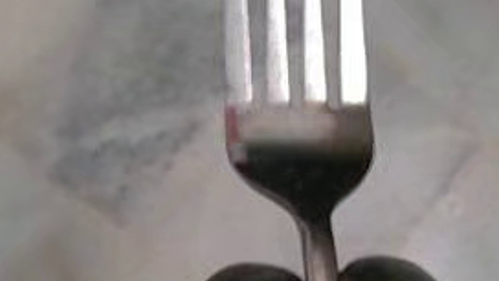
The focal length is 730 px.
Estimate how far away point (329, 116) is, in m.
0.11
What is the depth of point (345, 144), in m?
0.11
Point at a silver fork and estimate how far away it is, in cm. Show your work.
Position in the image: (301, 151)
Edges: (225, 113), (368, 110)
Size in the image = √((368 - 225)² + (113 - 110)²) = 143 px
Physical size ≈ 2.2 cm
Depth = focal length · physical size / size in the image = 730 · 2.2 / 143 = 11.2 cm
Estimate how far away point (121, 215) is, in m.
0.64
